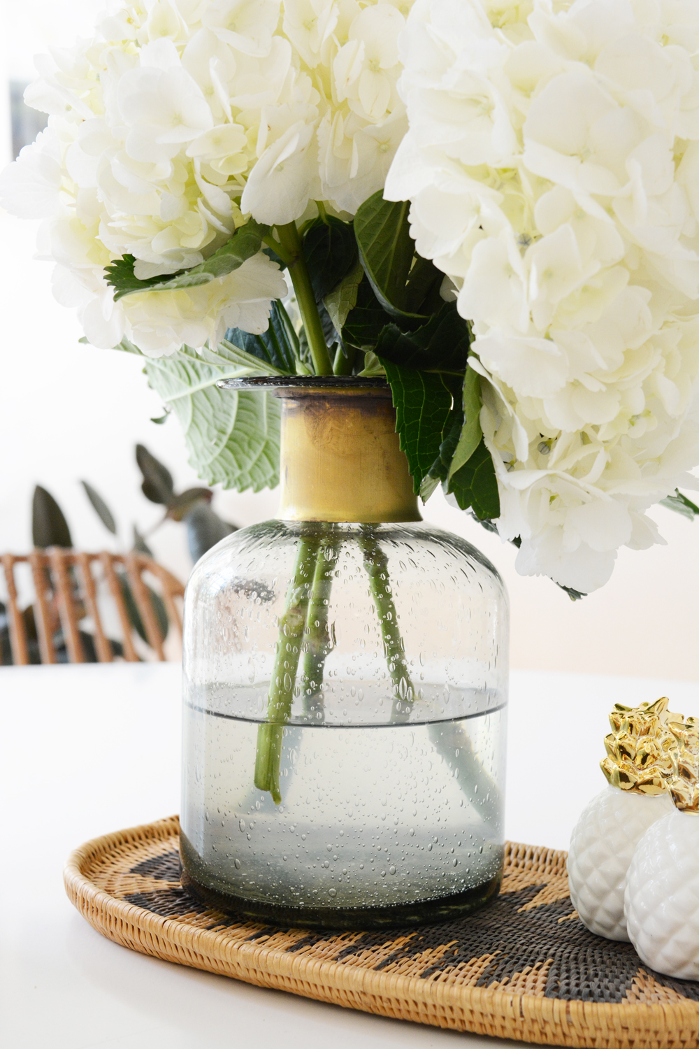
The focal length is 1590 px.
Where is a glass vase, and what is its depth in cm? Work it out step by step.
Location: (344, 689)
Opposite edges: (340, 379), (344, 924)
Size in the image = sqrt((344 - 340)^2 + (924 - 379)^2) = 545 px
True size ≈ 25.1 cm
Distance from the camera = focal length * true size / size in the image = 1590 * 25.1 / 545 = 73.2 cm
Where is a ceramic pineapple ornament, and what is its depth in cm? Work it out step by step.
Location: (621, 814)
Opposite edges: (589, 927), (663, 696)
Size in the image = sqrt((663 - 589)^2 + (927 - 696)^2) = 243 px
True size ≈ 10.9 cm
Distance from the camera = focal length * true size / size in the image = 1590 * 10.9 / 243 = 71.3 cm
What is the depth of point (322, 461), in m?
0.752
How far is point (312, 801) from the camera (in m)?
0.711
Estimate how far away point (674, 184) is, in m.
0.601
